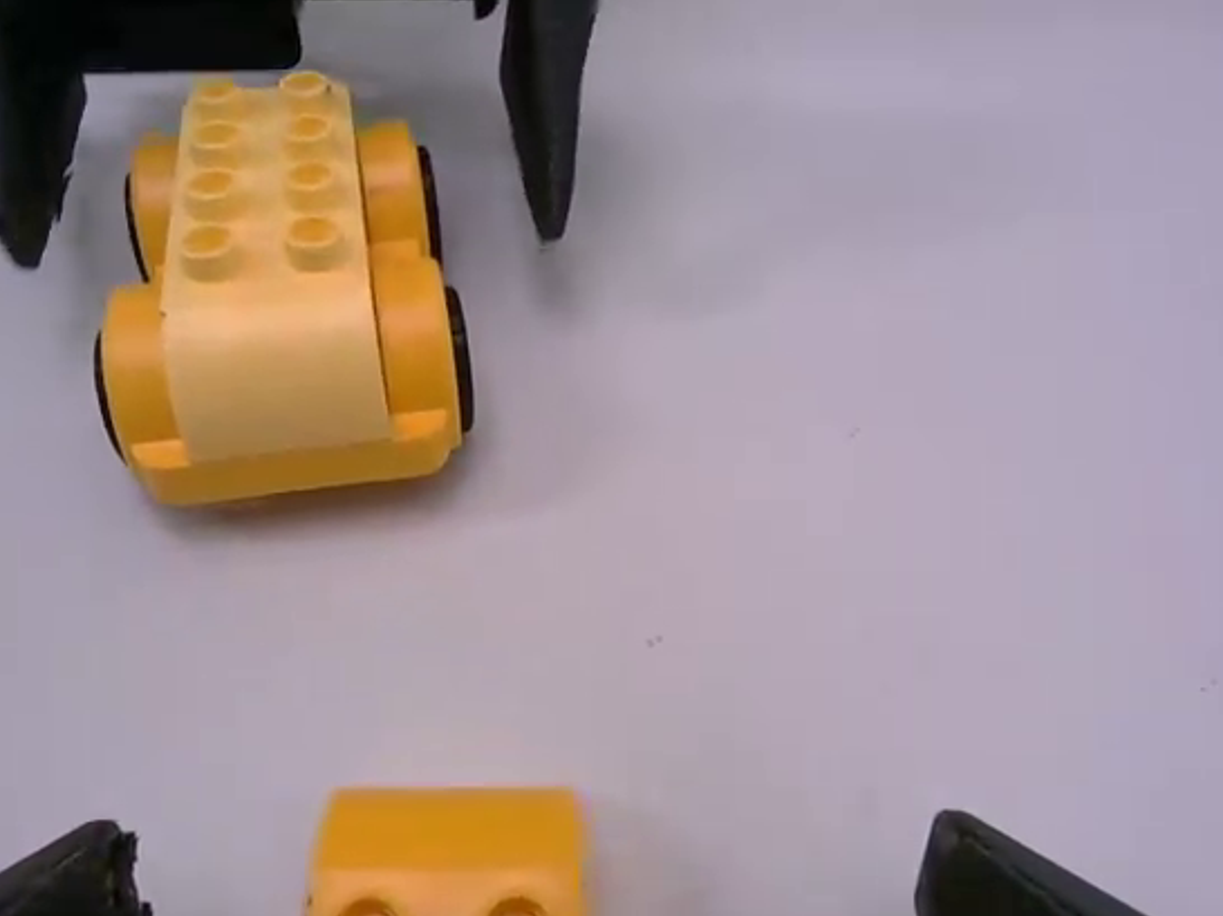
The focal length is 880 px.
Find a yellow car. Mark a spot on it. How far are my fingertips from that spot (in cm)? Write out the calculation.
Where the fingertips would meet: at (528, 867), depth: about 9.5 cm
Yellow car: at (287, 354), depth: about 13.4 cm
Forward = object depth - fingertip depth = 13.4 - 9.5 = 3.9 cm
Right of the fingertips: about -3.6 cm
Down from the fingertips: about -6.4 cm
Distance = sqrt(forward^2 + right^2 + down^2) = sqrt(3.9^2 + (-3.6)^2 + (-6.4)^2) = 8.3 cm
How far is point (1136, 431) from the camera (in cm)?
17.5
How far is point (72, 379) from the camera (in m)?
0.179
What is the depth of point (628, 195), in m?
0.221
